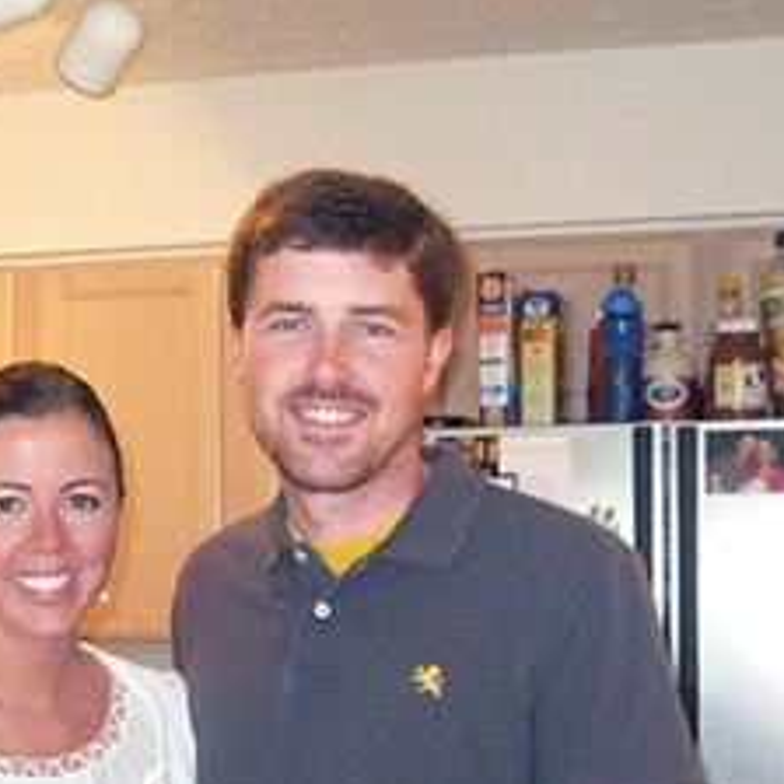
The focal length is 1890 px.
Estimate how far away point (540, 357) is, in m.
3.084
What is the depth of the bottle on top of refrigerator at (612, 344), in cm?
309.0
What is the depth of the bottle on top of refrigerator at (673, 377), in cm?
296.9
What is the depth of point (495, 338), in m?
3.088
